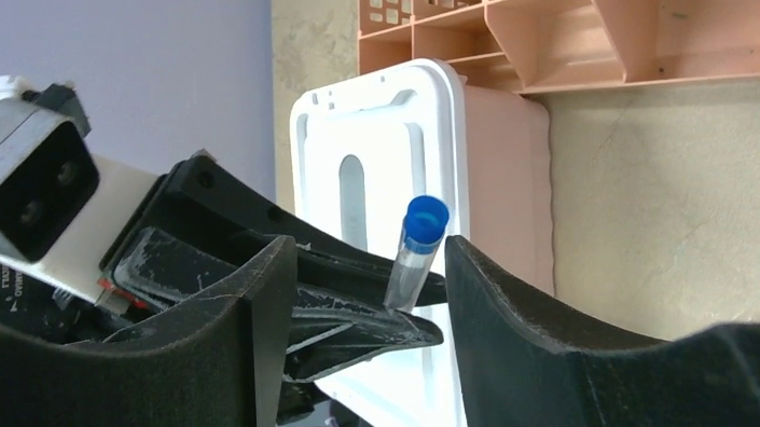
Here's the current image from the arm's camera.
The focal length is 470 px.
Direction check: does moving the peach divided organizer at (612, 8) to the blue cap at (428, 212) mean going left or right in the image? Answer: left
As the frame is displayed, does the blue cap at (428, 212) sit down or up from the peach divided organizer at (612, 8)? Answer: down
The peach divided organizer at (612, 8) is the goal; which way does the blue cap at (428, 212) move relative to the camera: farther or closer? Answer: farther
